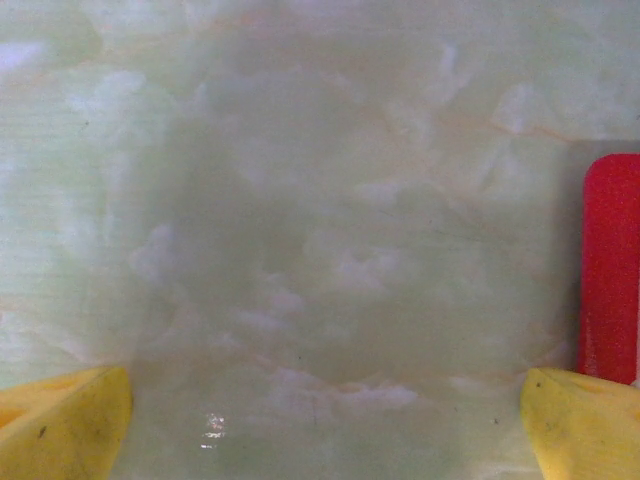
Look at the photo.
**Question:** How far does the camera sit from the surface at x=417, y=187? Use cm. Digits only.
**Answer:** 9.4

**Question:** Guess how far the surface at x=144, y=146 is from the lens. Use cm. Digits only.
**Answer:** 9.4

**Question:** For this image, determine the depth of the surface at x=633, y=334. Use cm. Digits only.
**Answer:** 8.5

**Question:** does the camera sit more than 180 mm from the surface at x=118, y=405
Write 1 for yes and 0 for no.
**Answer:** 0

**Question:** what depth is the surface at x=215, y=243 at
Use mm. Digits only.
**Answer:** 94

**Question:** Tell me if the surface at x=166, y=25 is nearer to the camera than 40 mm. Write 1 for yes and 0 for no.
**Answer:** 0

